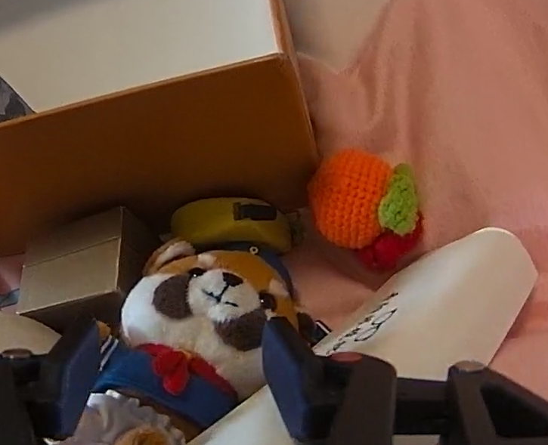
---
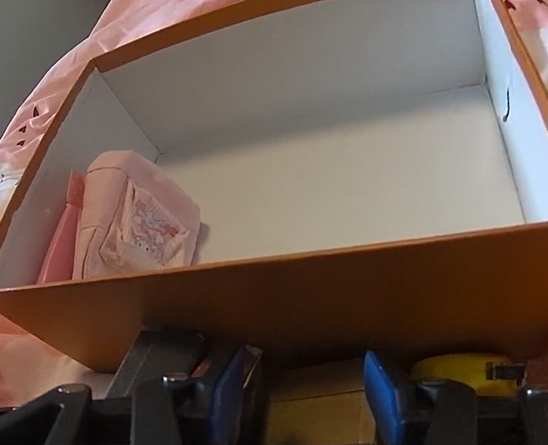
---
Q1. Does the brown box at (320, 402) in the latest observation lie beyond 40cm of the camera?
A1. No.

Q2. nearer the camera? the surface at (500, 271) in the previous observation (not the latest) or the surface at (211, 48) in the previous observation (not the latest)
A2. Out of the surface at (500, 271) in the previous observation (not the latest) and the surface at (211, 48) in the previous observation (not the latest), closest to the camera is the surface at (500, 271) in the previous observation (not the latest).

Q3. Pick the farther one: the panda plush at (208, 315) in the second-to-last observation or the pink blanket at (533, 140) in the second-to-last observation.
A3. Between the panda plush at (208, 315) in the second-to-last observation and the pink blanket at (533, 140) in the second-to-last observation, the one lying at greater depth is the pink blanket.

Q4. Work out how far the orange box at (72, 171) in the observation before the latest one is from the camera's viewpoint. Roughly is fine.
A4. As far as I can tell, the orange box at (72, 171) in the observation before the latest one is 22cm from the camera.

